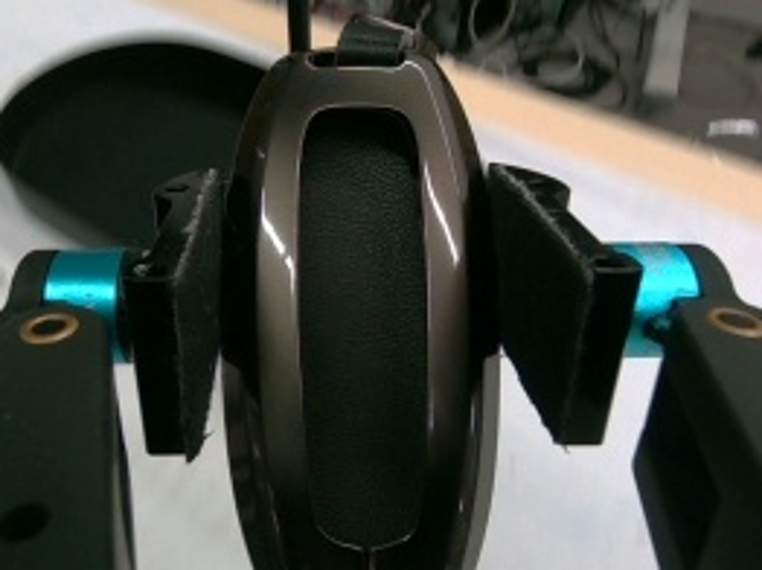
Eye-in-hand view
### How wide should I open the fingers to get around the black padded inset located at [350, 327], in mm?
About 18 mm, judging by the image.

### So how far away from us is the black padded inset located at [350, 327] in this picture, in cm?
That's 9.4 cm.

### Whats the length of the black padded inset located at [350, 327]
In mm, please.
My estimate is 65 mm.

